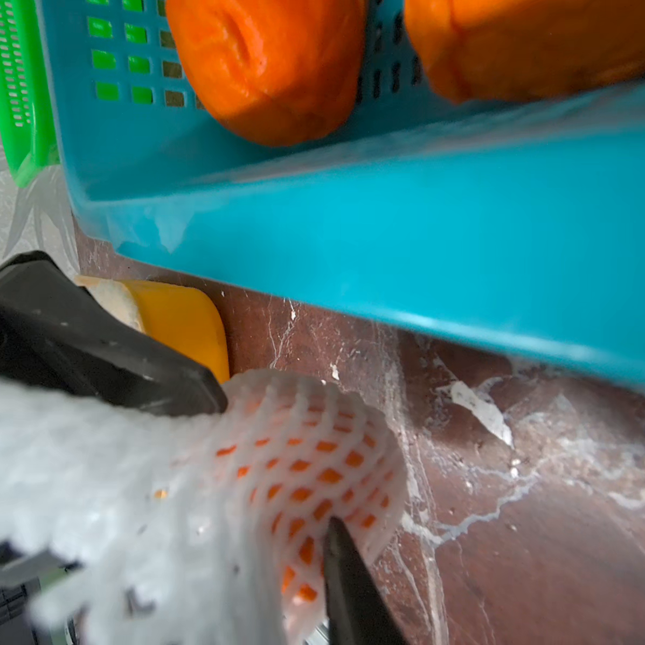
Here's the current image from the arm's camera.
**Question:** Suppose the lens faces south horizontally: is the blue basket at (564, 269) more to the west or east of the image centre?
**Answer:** West.

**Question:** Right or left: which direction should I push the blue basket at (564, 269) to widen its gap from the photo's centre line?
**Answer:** Right.

